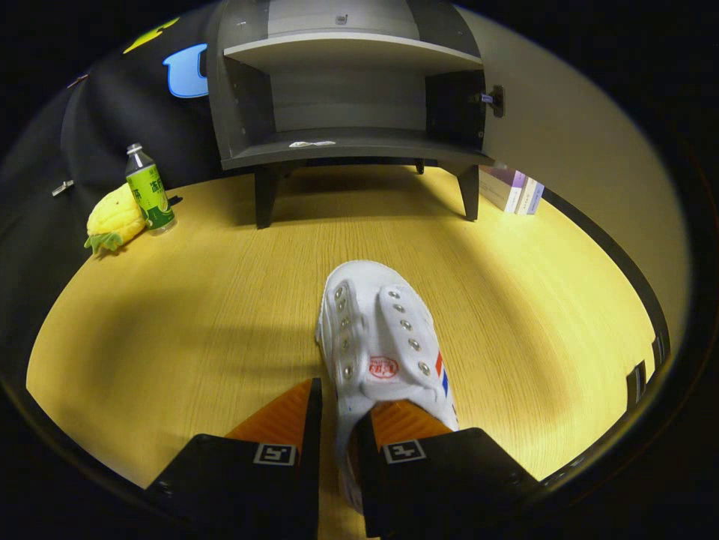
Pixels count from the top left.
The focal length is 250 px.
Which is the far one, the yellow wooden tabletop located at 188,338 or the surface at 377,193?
That's the surface at 377,193.
